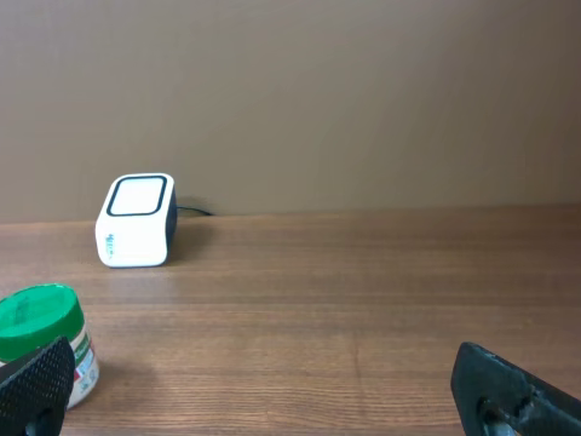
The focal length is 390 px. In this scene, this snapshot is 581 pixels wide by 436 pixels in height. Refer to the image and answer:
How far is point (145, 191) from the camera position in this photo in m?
0.524

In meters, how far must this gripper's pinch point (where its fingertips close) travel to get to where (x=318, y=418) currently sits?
0.236

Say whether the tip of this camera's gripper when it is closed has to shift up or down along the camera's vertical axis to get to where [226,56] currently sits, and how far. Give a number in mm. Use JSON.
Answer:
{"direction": "up", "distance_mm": 260}

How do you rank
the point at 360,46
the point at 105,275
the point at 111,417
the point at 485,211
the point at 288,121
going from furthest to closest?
the point at 485,211 → the point at 288,121 → the point at 360,46 → the point at 105,275 → the point at 111,417

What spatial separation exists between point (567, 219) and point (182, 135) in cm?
58.9

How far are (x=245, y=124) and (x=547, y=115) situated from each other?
44.6cm

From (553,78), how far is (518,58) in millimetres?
62

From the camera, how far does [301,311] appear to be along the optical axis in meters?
0.415

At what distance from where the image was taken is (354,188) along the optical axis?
2.084 feet

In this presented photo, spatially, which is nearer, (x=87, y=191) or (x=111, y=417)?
(x=111, y=417)

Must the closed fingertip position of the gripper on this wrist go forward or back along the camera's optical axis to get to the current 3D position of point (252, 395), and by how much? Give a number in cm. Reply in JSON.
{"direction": "forward", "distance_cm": 22.2}

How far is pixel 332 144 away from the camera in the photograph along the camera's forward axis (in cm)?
60.3

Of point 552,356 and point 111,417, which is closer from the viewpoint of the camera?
point 111,417

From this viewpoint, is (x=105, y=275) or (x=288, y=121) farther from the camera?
(x=288, y=121)

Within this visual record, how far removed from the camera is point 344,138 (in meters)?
0.600

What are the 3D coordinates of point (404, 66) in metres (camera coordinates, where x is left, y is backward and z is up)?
(-0.159, -0.559, 0.213)

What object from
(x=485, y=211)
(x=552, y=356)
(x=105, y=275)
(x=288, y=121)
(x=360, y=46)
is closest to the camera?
(x=552, y=356)

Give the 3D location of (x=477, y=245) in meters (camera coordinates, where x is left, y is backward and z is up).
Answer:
(-0.249, -0.541, -0.036)

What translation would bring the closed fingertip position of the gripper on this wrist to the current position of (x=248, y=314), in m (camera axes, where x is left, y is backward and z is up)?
(0.038, -0.316, -0.066)

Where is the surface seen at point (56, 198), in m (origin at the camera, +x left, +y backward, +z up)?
(0.385, -0.618, 0.033)

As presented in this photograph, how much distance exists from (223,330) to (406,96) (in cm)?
41.6

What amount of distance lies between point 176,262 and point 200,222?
121 millimetres

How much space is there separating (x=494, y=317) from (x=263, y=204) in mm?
364

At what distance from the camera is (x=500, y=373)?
79 millimetres

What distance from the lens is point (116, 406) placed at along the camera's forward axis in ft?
0.999

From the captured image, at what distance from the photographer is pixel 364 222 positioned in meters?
0.607

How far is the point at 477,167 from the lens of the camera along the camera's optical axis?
63.1 cm
